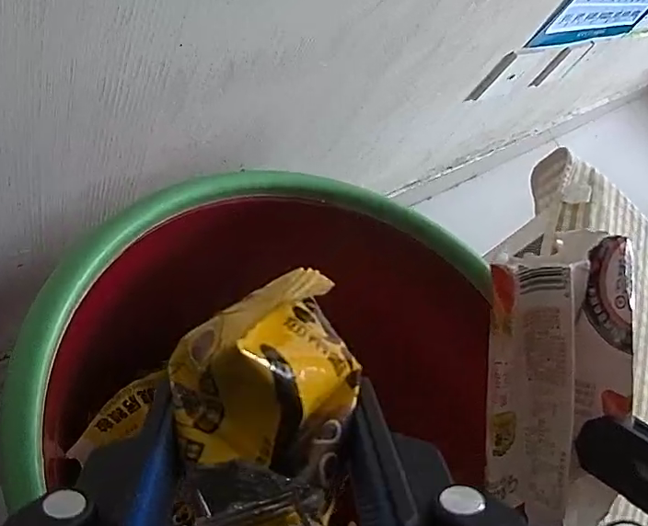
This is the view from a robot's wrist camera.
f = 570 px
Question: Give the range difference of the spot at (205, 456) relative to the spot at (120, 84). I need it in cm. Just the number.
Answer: -16.9

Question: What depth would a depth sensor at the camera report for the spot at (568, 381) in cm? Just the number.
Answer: 14.8

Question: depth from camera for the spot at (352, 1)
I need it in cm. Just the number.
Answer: 32.6

